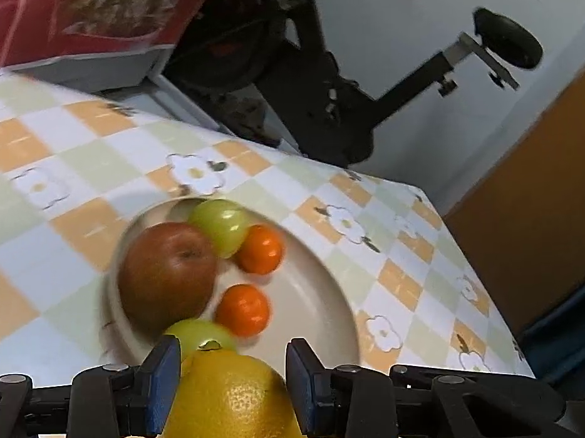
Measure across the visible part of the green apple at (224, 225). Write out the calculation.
Physical size ≈ 4.2 cm
Opposite edges: (203, 201), (241, 244)
Apparent size = √((241 − 203)² + (244 − 201)²) = 57 px
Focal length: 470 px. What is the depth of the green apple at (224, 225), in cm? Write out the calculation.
Depth = focal length × physical size ÷ apparent size = 470 × 4.2 ÷ 57 = 34.6 cm
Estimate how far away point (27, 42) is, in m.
0.858
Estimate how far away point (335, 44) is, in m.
1.426
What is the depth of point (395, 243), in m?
0.531
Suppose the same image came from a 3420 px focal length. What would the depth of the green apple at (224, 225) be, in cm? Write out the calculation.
Depth = focal length × physical size ÷ apparent size = 3420 × 4.2 ÷ 57 = 252.0 cm
